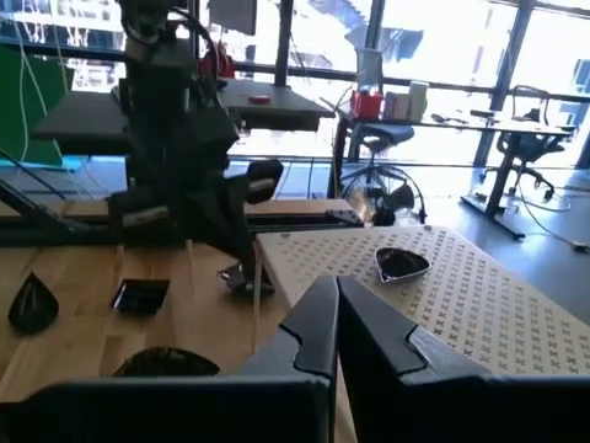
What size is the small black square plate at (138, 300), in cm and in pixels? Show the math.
Real size: about 6.3 cm
Opposite edges: (115, 296), (164, 298)
Apparent size = sqrt((164 - 115)^2 + (298 - 296)^2) = 49 px
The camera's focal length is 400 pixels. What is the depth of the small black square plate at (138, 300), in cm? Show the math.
Distance from the camera = focal length * real size / apparent size = 400 * 6.3 / 49 = 51.4 cm
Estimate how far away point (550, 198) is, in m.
3.707
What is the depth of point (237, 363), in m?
0.445
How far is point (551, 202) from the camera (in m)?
3.647
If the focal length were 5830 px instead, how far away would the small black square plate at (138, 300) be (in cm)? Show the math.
Distance from the camera = focal length * real size / apparent size = 5830 * 6.3 / 49 = 749.6 cm
